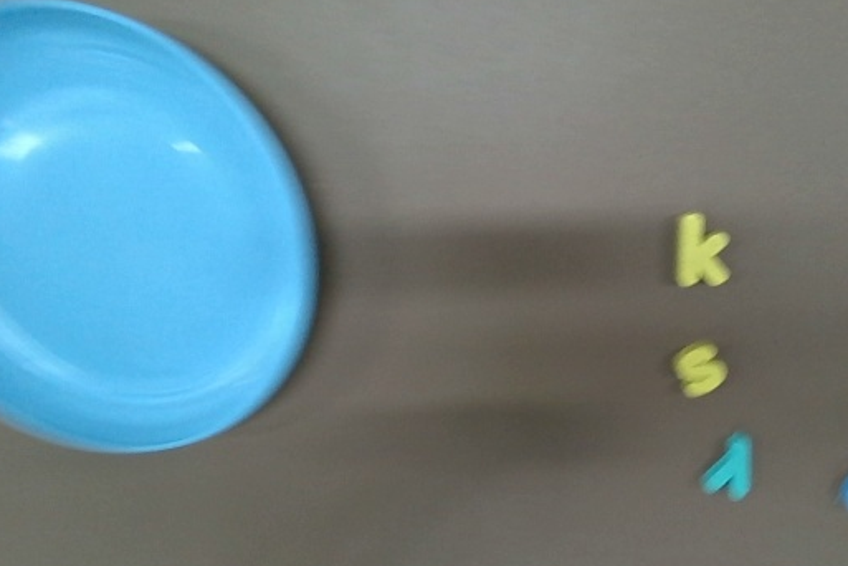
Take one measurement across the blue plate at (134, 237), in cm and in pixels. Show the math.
Physical span: about 19.3 cm
Edge pixels: (134, 22), (134, 450)
Span in pixels = 450 - 22 = 428 px
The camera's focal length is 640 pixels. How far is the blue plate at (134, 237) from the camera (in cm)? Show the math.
Distance from the camera = focal length * physical span / span in pixels = 640 * 19.3 / 428 = 28.9 cm
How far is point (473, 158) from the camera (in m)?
0.29
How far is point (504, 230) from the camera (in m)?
0.30
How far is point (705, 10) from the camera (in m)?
0.27
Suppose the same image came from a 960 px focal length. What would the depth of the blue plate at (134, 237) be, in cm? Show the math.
Distance from the camera = focal length * physical span / span in pixels = 960 * 19.3 / 428 = 43.3 cm
